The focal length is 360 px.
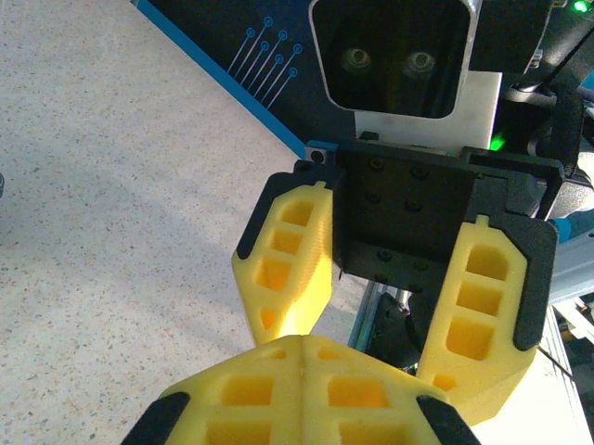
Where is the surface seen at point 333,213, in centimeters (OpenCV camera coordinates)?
(1.4, -0.3, 14.0)

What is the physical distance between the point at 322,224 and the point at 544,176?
81 millimetres

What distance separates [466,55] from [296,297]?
86mm

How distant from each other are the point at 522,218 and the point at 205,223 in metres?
0.41

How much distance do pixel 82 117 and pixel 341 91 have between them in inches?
17.63

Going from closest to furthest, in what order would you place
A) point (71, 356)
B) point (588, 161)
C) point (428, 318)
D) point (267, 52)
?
point (588, 161) → point (71, 356) → point (428, 318) → point (267, 52)

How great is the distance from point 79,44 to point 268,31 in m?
0.32

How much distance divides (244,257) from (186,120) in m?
0.51

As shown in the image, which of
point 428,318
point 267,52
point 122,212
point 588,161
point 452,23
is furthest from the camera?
point 267,52

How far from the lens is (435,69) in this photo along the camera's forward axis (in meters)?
0.11

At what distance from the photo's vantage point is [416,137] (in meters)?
0.15

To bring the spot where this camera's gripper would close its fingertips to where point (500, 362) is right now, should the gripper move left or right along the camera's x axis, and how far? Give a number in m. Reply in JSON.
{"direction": "right", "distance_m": 0.050}

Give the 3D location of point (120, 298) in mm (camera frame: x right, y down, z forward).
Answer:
(-176, 76, 357)

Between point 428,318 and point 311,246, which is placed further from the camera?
point 428,318

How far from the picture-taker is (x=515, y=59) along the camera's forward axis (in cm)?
10.1

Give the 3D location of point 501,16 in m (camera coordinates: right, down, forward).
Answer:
(0.053, -0.054, 0.093)

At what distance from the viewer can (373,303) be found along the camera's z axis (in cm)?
56.5

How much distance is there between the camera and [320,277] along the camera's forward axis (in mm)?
140

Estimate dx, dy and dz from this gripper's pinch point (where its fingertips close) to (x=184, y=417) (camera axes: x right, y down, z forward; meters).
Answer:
(-0.019, -0.004, -0.037)

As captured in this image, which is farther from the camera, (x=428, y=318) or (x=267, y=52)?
(x=267, y=52)

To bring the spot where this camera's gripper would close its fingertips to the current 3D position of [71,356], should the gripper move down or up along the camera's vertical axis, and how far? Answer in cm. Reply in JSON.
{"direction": "down", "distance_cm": 8.1}

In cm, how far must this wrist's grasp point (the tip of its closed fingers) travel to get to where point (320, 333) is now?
40.5

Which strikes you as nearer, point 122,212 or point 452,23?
point 452,23

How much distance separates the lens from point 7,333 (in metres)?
0.29

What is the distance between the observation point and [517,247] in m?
0.11

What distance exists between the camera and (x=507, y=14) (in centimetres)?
9.2

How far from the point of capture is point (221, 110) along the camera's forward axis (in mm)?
646
